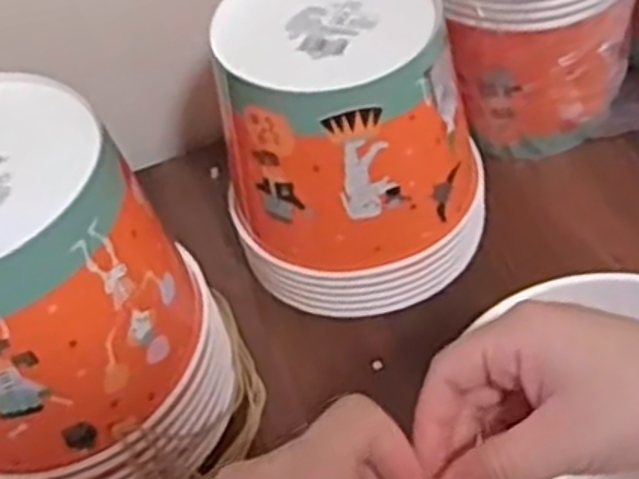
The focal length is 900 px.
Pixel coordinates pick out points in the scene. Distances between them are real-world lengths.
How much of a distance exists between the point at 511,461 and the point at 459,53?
32.9 centimetres

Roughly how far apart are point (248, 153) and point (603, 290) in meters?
0.22

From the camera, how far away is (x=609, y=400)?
0.973 ft

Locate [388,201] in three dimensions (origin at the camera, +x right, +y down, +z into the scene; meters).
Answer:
(0.041, -0.022, 0.516)

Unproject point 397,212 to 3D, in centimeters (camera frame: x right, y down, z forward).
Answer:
(4.7, -1.6, 52.3)

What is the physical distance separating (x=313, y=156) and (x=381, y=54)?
0.219 feet

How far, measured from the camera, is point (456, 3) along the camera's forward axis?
51.9 centimetres

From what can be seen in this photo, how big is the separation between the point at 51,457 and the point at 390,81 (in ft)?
0.81

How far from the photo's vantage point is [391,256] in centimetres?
54.2

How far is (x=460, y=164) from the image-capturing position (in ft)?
1.77

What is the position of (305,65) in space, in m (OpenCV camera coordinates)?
(-0.006, -0.094, 0.484)

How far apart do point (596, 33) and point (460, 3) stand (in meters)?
0.10

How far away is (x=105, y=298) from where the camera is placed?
0.43m

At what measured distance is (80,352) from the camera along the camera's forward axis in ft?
1.40

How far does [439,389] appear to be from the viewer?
32.7 centimetres

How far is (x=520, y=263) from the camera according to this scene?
587 mm

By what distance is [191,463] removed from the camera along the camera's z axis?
0.52 metres

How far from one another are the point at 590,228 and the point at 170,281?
28.4 cm
